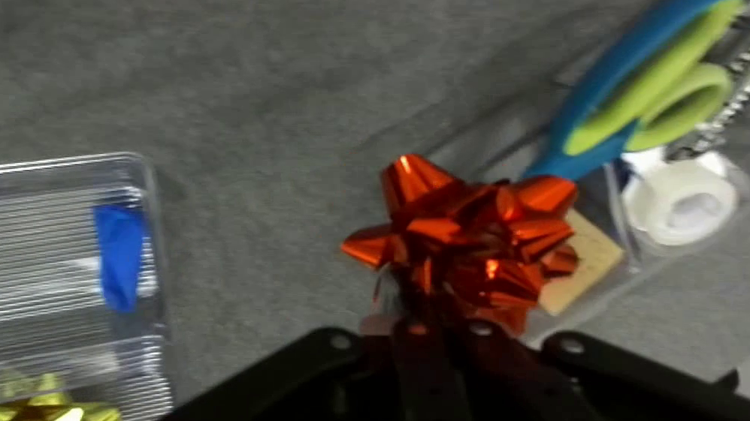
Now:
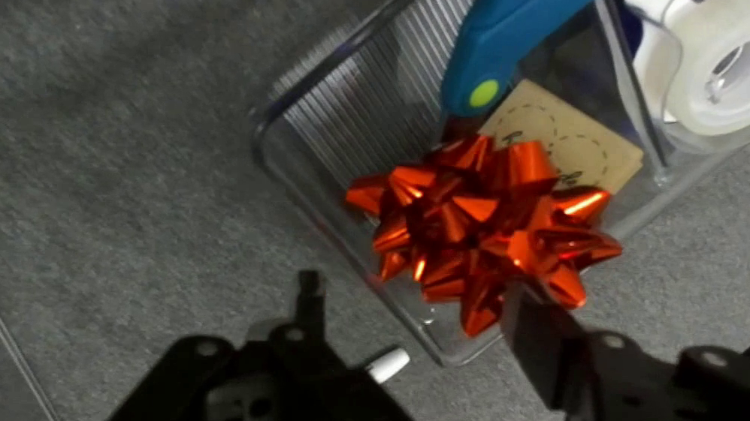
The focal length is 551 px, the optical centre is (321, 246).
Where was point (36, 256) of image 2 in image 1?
[210, 273]
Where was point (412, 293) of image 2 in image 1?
hidden
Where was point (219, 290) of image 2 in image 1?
[317, 310]
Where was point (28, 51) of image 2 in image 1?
[246, 148]
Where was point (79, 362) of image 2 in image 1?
[214, 348]
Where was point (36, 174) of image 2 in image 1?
[227, 221]
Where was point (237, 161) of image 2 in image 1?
[351, 226]
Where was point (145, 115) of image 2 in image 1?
[302, 191]
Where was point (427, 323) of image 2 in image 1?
hidden
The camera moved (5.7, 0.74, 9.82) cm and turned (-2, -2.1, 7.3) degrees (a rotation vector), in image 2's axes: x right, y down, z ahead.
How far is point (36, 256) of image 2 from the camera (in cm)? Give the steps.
Match in image 1: (210, 273)
Lens distortion: small
With the camera's turn undone = (210, 273) rotated by (2, 2.1, -7.3) degrees = (234, 266)
Disparity in x = 234 − 36 = 198 px
Pixels from centre = 234 − 321 = -87 px
Depth = (focal length × move right − pixels from centre × move ahead) ÷ disparity = (551 × 5.7 − (-87) × 9.82) ÷ 198 = (3140.7 − (-854.34)) ÷ 198 = 3995.04 ÷ 198 = 20.2 cm
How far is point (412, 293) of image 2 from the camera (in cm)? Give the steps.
Match in image 1: hidden, so can't triangulate
Depth ≈ 26.6 cm
